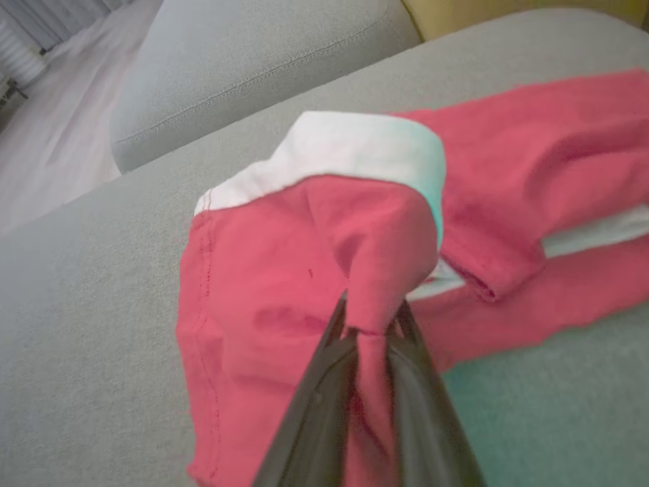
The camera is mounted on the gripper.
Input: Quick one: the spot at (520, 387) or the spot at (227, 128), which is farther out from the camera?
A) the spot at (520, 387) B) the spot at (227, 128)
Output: B
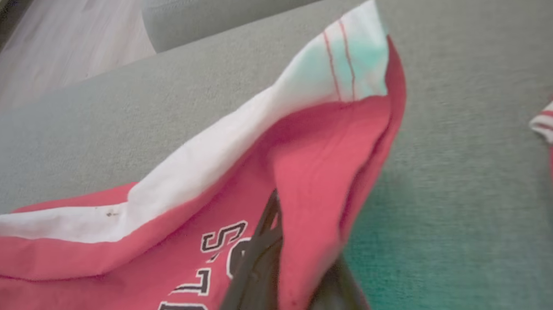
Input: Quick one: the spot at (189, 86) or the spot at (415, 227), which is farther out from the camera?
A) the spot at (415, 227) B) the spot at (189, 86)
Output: B
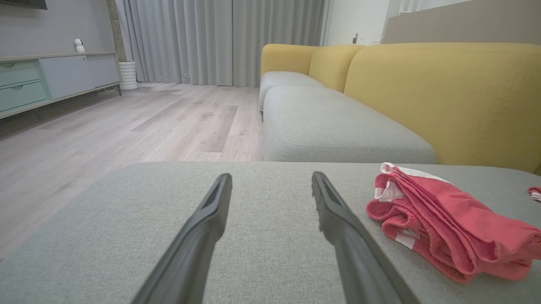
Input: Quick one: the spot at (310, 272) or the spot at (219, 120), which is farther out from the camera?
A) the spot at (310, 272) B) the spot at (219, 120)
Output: B
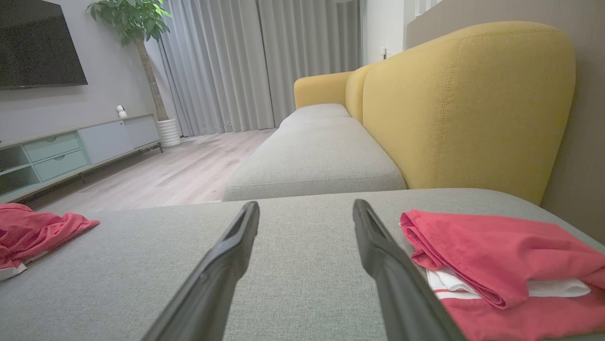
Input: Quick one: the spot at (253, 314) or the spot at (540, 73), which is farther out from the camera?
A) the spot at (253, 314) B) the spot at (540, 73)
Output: B
